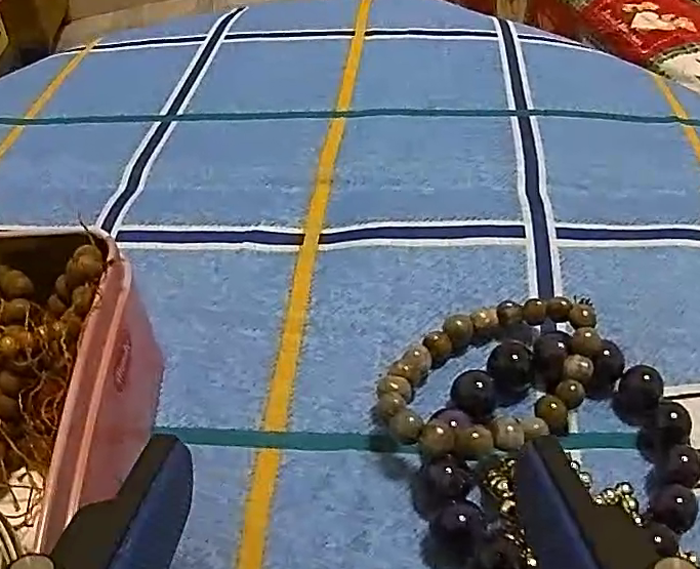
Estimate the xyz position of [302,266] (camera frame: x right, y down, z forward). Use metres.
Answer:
(-0.016, -0.006, 0.209)

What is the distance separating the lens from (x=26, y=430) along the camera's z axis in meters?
0.153

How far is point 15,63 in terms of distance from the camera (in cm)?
158.8

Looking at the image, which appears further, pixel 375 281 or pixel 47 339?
pixel 375 281

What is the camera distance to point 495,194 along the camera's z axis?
226 mm

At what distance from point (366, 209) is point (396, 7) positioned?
0.575 ft

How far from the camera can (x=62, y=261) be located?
16.3 centimetres

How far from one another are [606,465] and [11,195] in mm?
245

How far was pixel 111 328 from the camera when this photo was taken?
0.484ft

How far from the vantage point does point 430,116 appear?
261 mm

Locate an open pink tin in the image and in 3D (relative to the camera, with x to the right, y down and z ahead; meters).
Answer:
[114,398], at (-0.056, 0.027, 0.142)

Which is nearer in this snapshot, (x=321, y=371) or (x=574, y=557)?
(x=574, y=557)

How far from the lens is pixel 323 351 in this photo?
0.611 feet

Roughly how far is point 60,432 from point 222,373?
6.9 centimetres

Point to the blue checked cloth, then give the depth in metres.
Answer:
[396, 152], 0.246 metres

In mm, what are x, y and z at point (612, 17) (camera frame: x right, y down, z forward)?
(197, -200, 414)

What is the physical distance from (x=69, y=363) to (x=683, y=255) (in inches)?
7.82

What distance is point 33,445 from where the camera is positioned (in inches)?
6.09

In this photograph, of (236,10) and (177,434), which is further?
(236,10)
